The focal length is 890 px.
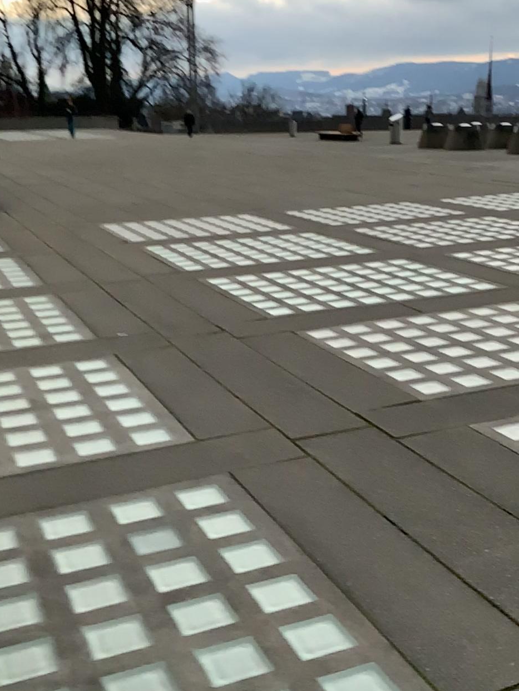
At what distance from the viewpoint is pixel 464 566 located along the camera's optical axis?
3031 mm

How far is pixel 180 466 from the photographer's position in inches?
156

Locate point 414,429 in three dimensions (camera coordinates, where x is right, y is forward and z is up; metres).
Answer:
(0.75, 4.32, -0.41)

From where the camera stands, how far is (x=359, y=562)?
3096 mm

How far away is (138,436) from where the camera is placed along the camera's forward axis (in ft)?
14.2

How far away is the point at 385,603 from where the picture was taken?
2.83 metres

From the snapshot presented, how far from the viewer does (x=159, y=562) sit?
315cm

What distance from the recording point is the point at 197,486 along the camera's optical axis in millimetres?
3752

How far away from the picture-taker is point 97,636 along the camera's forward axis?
272 centimetres

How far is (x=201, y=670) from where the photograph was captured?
2573 millimetres
